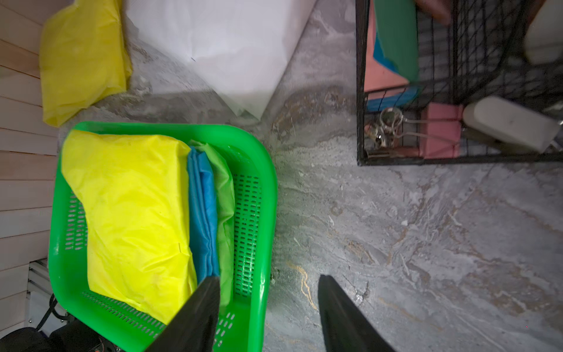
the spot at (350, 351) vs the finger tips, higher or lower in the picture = lower
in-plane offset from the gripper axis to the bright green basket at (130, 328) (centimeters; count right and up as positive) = -19.7, -20.7
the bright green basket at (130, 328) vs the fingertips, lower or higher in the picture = lower
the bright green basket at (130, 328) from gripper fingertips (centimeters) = 29.9
